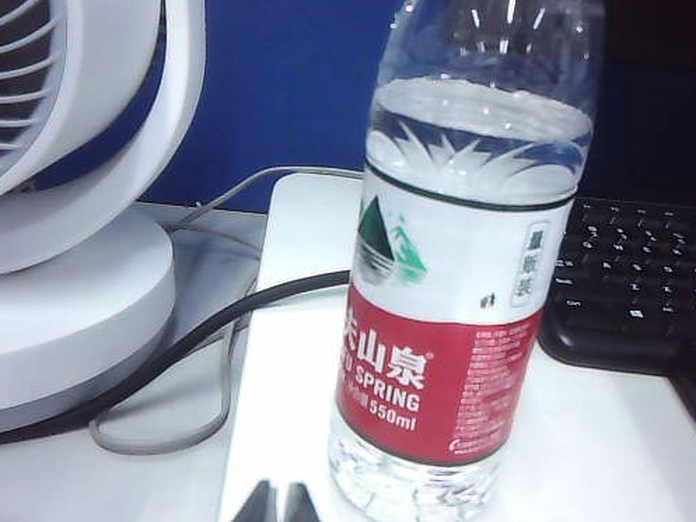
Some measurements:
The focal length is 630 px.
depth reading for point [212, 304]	17.0 inches
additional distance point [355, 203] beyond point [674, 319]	4.9 inches
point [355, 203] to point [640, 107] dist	9.8 inches
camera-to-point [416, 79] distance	6.4 inches
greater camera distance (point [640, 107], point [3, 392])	Point [640, 107]
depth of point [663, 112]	20.0 inches
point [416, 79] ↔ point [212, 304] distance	11.8 inches
